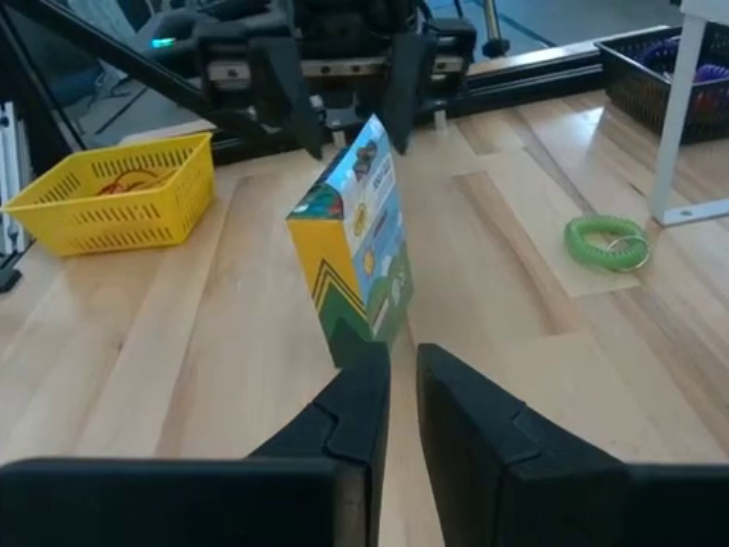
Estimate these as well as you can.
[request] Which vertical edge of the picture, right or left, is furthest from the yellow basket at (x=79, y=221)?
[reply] Right
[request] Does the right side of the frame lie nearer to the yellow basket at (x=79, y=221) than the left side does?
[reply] No
